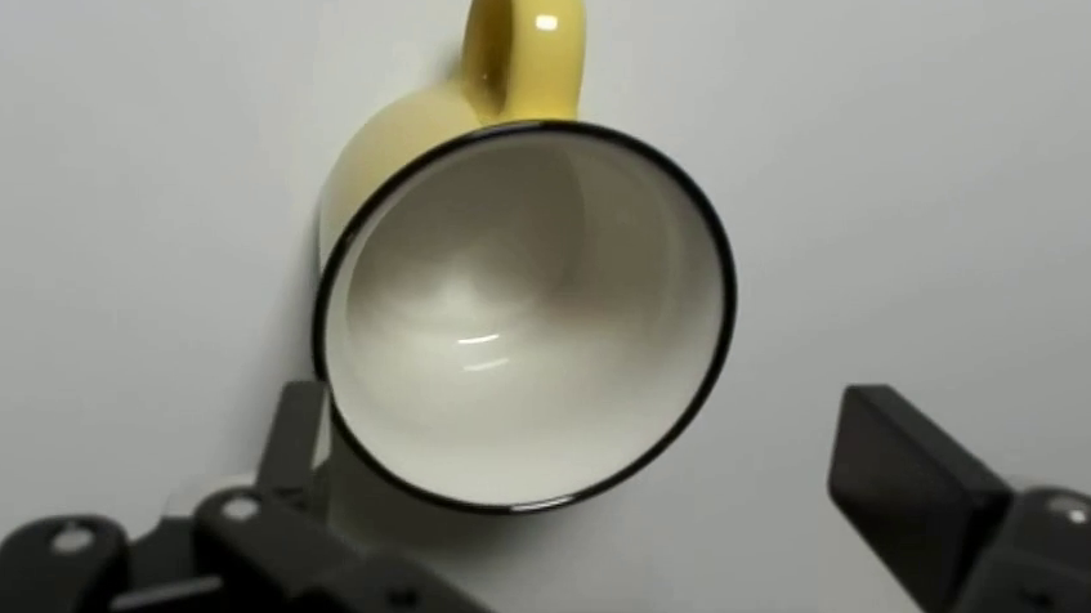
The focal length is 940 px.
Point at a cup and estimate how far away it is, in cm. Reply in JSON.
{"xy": [528, 294], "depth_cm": 28.9}
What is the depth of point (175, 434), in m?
0.304
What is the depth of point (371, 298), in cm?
28.3
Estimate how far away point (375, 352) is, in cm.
26.6
